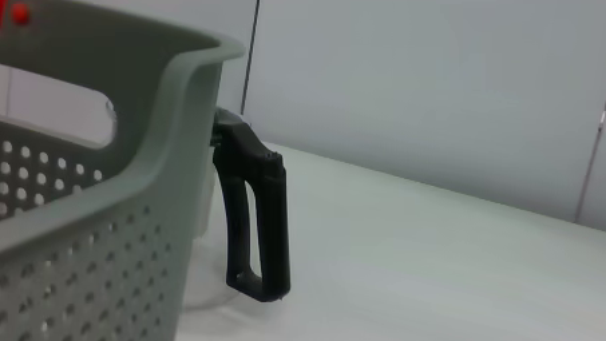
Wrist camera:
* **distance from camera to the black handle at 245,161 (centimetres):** 47.4
